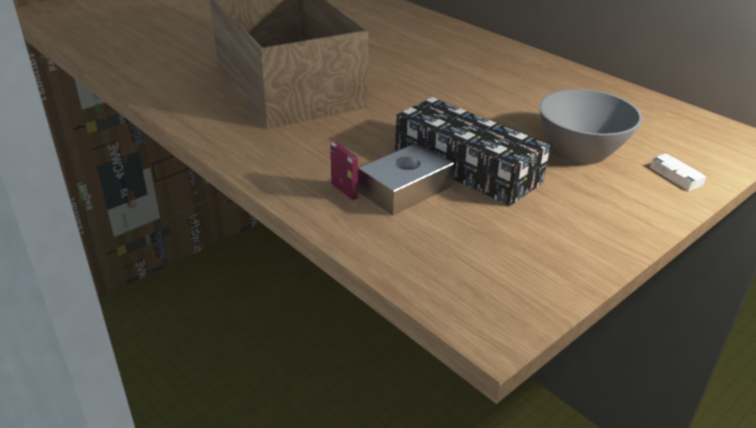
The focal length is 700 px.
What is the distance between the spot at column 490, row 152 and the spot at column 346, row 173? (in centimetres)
About 19.2 centimetres
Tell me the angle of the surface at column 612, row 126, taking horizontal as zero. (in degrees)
About 60°
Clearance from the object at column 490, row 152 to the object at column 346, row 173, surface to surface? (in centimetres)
About 11.9 centimetres
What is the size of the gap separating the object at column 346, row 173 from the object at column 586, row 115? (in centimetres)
About 28.6 centimetres
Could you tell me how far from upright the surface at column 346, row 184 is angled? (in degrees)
About 0°
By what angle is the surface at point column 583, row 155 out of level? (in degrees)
About 58°
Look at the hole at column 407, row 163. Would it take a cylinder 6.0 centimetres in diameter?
No
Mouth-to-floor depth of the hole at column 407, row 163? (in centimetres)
About 1.7 centimetres
